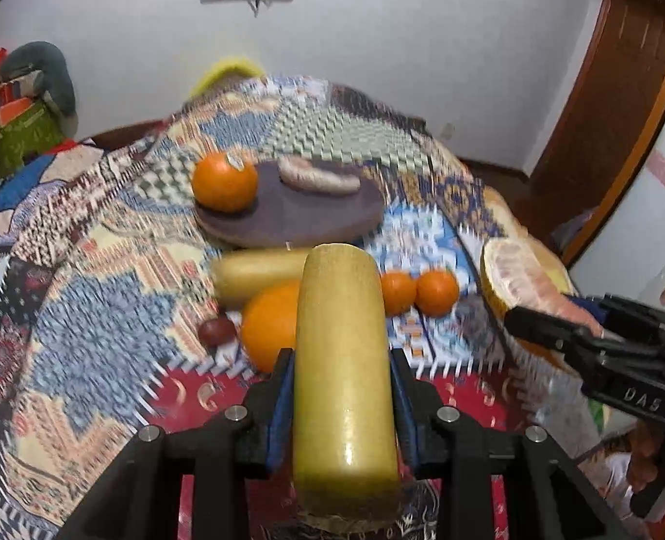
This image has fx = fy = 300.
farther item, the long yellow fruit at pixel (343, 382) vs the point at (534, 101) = the point at (534, 101)
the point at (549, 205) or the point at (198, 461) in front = the point at (198, 461)
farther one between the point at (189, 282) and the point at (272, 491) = the point at (189, 282)
